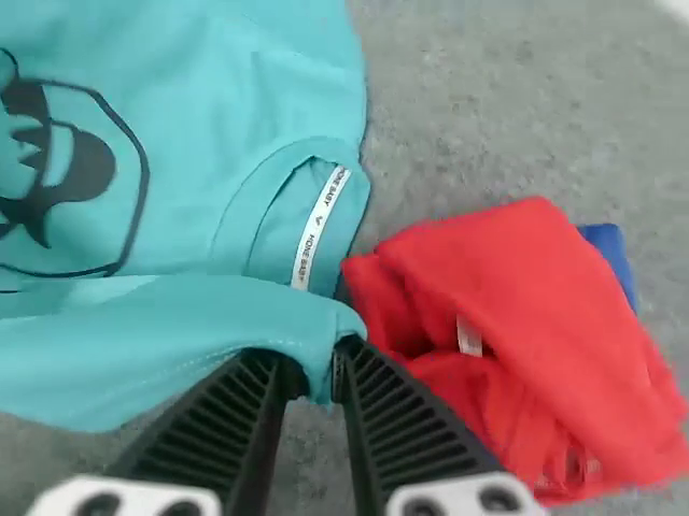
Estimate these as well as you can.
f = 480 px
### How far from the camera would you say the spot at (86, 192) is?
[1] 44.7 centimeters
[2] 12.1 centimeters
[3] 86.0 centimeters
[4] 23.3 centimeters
4

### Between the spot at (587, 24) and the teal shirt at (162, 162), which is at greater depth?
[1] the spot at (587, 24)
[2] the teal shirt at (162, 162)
1

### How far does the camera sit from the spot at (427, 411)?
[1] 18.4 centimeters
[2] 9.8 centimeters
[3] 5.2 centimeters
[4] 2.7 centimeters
2

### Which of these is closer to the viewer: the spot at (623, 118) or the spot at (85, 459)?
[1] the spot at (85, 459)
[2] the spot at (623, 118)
1

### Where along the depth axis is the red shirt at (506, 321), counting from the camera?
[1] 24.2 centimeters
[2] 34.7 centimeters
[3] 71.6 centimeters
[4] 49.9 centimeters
1

